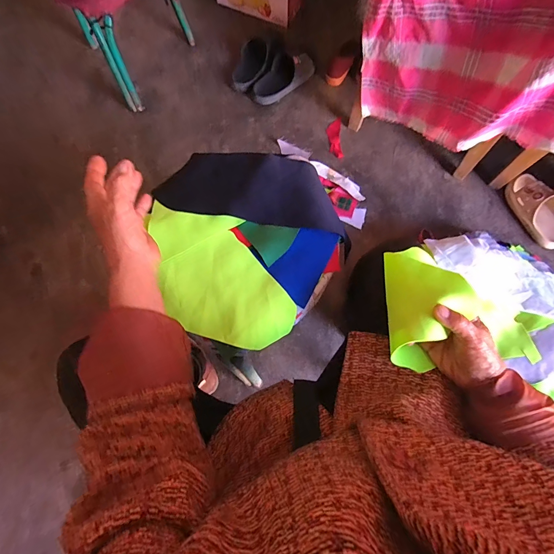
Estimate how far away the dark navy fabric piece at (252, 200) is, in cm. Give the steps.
Edge pixels: (152, 190), (350, 244)
Physical span across the line of sight ≈ 31.3 cm
Apparent span = sqrt((350 - 152)^2 + (244 - 190)^2) = 205 px
Focal length ≈ 330 px
Distance = focal length * physical span / apparent span = 330 * 31.3 / 205 = 50.4 cm
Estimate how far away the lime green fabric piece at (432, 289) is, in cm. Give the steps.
Edge pixels: (419, 247), (419, 373)
Physical span across the line of sight ≈ 15.1 cm
Apparent span = 373 - 247 = 126 px
Distance = focal length * physical span / apparent span = 330 * 15.1 / 126 = 39.5 cm
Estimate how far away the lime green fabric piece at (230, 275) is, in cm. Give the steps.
Edge pixels: (155, 200), (249, 350)
Physical span across the line of sight ≈ 24.6 cm
Apparent span = sqrt((249 - 155)^2 + (350 - 200)^2) = 177 px
Distance = focal length * physical span / apparent span = 330 * 24.6 / 177 = 45.9 cm
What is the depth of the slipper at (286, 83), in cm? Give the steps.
Edge pixels: (253, 100), (310, 58)
Physical span across the line of sight ≈ 22.2 cm
Apparent span = sqrt((310 - 253)^2 + (100 - 58)^2) = 71 px
Distance = focal length * physical span / apparent span = 330 * 22.2 / 71 = 103.2 cm
